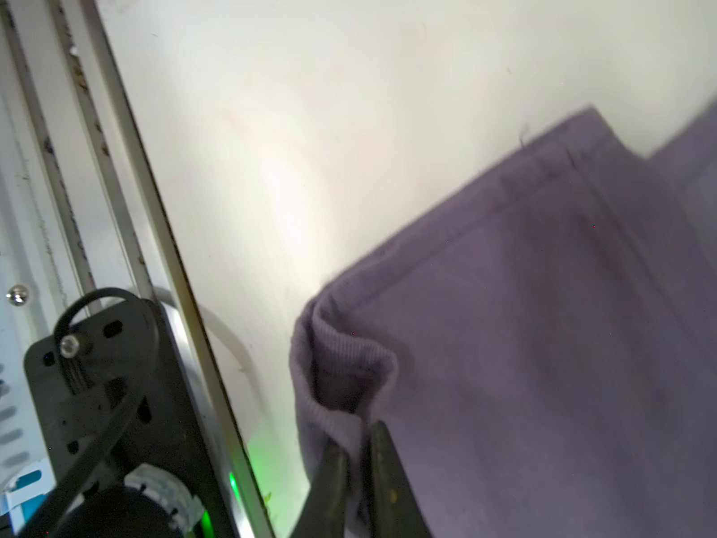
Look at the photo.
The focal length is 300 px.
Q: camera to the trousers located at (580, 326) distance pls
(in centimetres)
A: around 11.7 cm
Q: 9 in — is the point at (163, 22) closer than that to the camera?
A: yep
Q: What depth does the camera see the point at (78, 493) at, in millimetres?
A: around 126 mm
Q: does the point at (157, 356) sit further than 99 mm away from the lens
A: yep
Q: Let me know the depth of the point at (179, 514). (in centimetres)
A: around 12.6 cm
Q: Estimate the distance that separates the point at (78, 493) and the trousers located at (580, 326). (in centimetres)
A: around 21.4 cm
